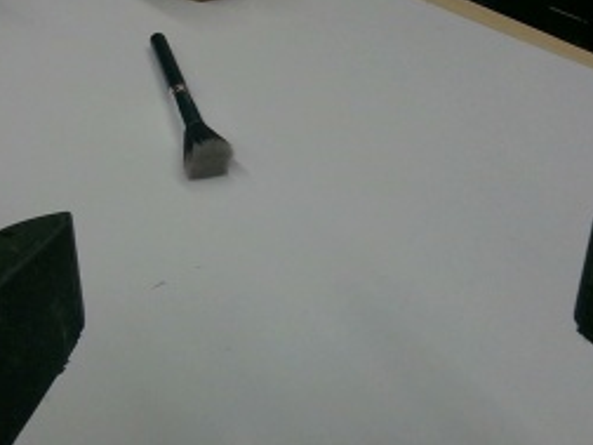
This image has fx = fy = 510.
Would you say point (262, 304) or point (184, 203) is farther from the camera? Format: JSON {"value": "point (184, 203)"}
Which is nearer in depth, point (384, 297) or point (476, 196)? Format: JSON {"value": "point (384, 297)"}
Point (208, 349) or point (361, 1), farther from camera? Format: JSON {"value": "point (361, 1)"}
Is point (492, 417) less than 10 inches away from where the picture was taken? Format: JSON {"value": true}
What's the length of the vector from point (384, 297) to point (476, 196)? [inches] Format: JSON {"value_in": 3.7}
